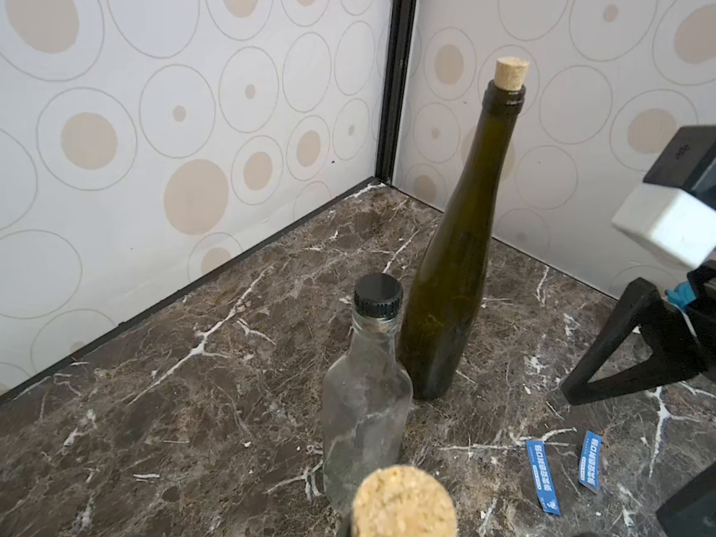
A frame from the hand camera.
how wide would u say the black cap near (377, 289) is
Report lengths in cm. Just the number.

2.7

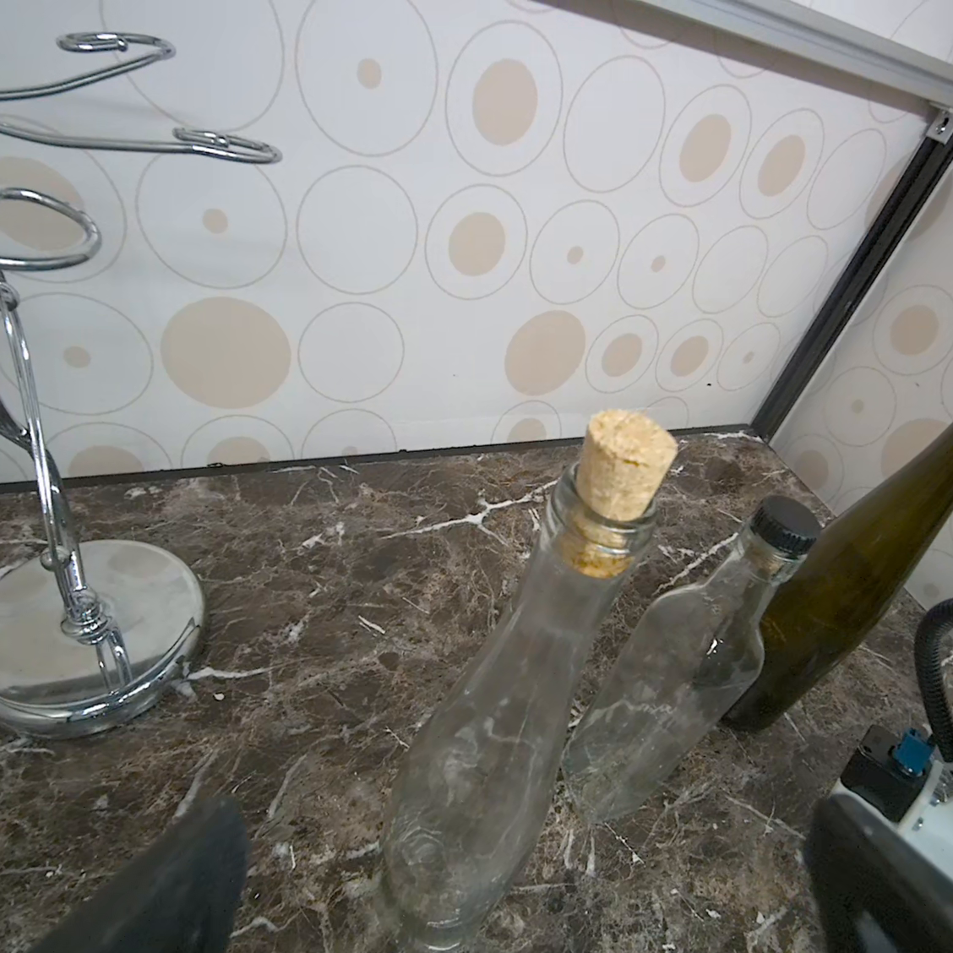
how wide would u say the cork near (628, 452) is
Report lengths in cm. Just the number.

2.0

